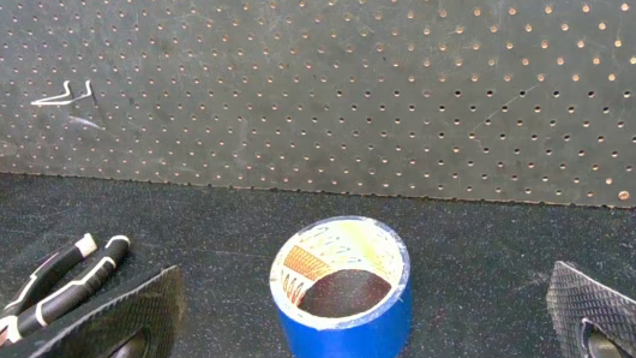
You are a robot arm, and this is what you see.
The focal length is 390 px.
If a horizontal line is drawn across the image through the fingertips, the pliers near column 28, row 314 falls below it.
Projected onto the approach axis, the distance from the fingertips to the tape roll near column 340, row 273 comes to 15.1 cm.
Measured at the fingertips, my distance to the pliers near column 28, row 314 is 33.0 cm.
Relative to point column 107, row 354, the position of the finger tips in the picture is higher.
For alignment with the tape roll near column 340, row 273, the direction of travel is left.
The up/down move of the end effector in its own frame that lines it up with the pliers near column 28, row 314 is 17.2 cm down.
